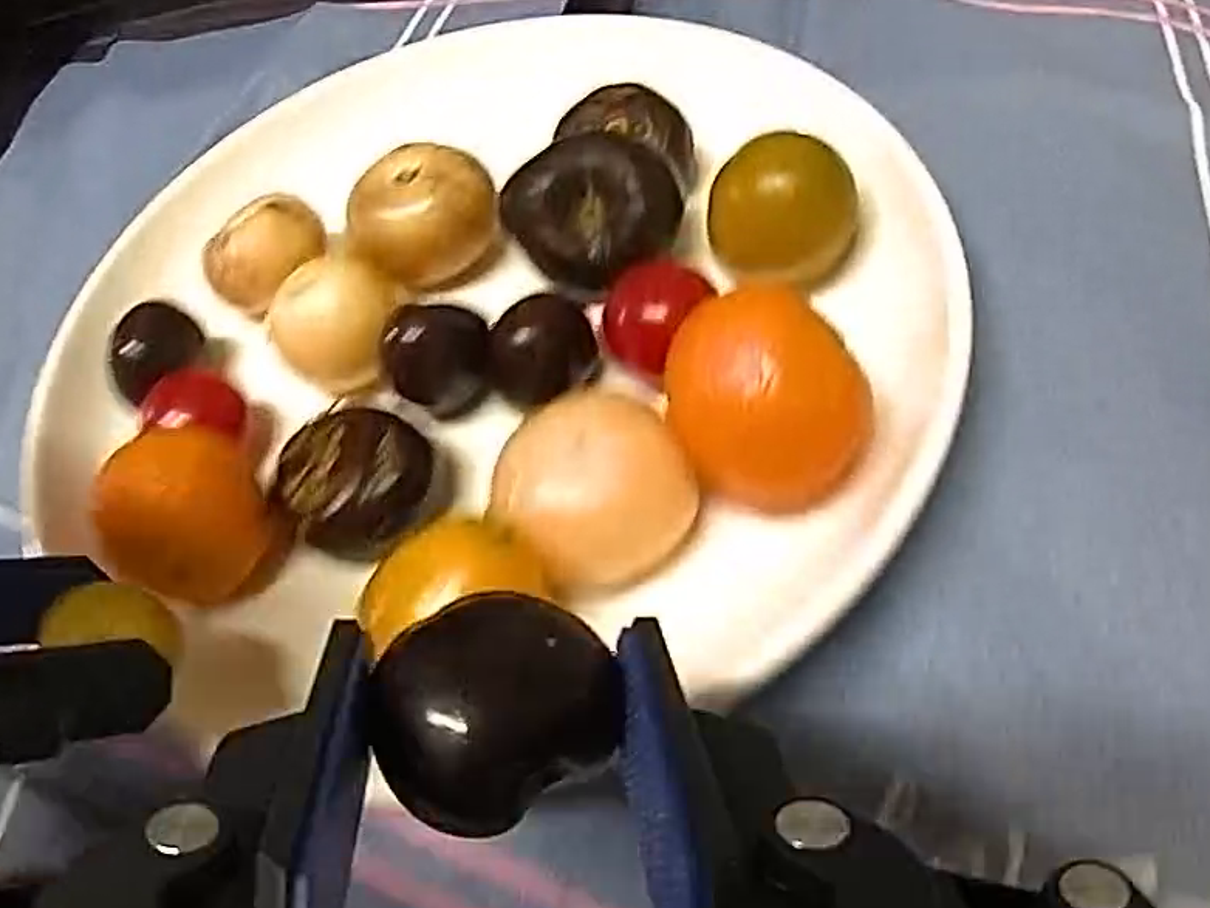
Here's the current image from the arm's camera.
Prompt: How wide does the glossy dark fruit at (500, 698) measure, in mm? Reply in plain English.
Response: The estimated width of the glossy dark fruit at (500, 698) is 32 mm.

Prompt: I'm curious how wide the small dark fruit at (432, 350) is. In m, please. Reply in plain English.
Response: The span of the small dark fruit at (432, 350) from edge to edge is 0.026 m.

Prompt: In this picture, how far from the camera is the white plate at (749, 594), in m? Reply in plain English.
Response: The white plate at (749, 594) lies at roughly 0.190 m from the camera.

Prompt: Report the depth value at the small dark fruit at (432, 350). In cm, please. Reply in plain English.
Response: The small dark fruit at (432, 350) appears at a camera distance of 23.2 cm.

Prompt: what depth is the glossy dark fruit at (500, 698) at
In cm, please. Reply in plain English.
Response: From where the picture was taken, the glossy dark fruit at (500, 698) is about 11.0 cm away.

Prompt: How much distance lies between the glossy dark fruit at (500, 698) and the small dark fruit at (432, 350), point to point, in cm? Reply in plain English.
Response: A string stretched from the glossy dark fruit at (500, 698) to the small dark fruit at (432, 350) would measure 13.3 cm.

